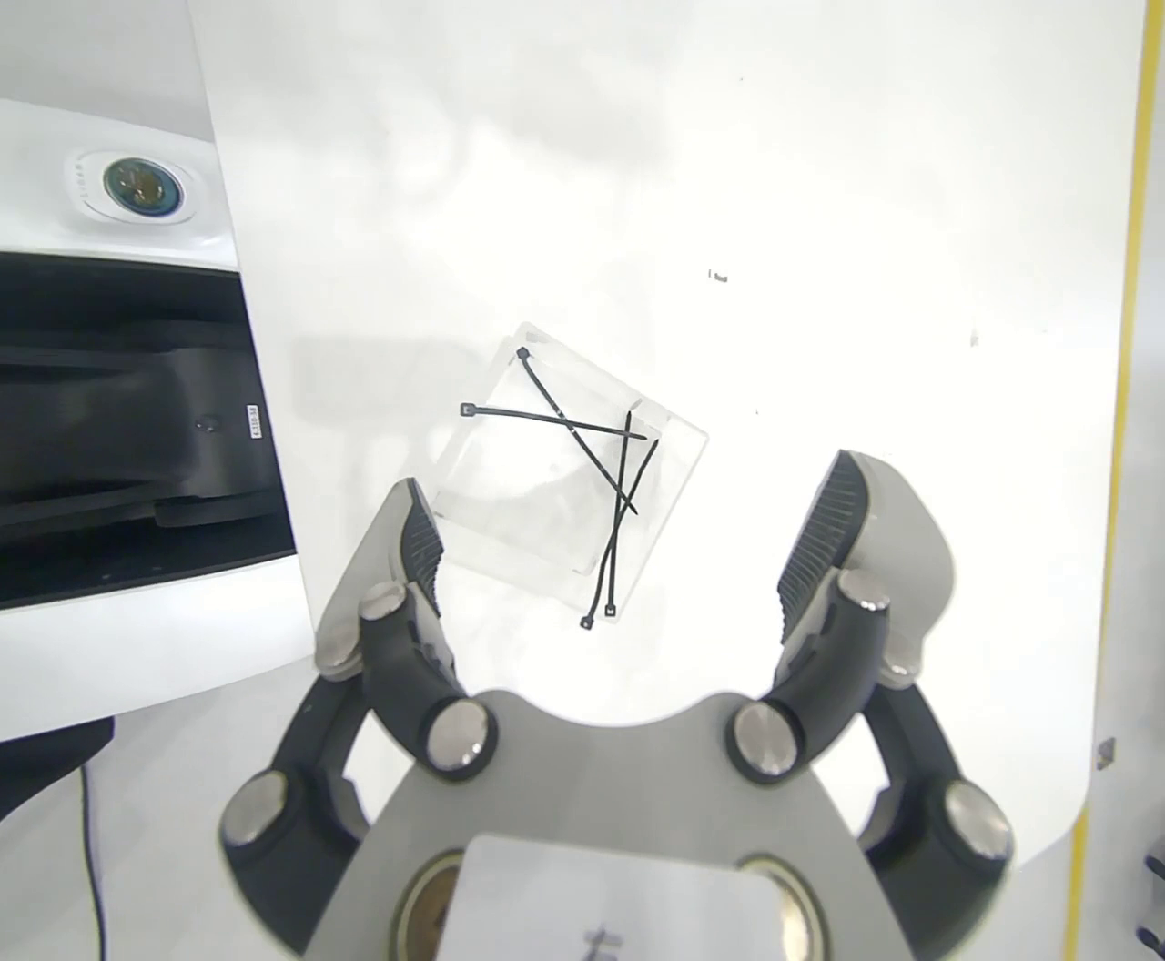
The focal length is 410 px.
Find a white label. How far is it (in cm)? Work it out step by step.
Position in the image: (523, 899)
Edges: (453, 897), (781, 897)
Apparent span = 781 − 453 = 328 px
True span ≈ 3.5 cm
Distance = focal length × true span / apparent span = 410 × 3.5 / 328 = 4.4 cm
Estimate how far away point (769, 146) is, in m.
0.218
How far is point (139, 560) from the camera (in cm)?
41.5
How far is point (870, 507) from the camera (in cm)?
8.5
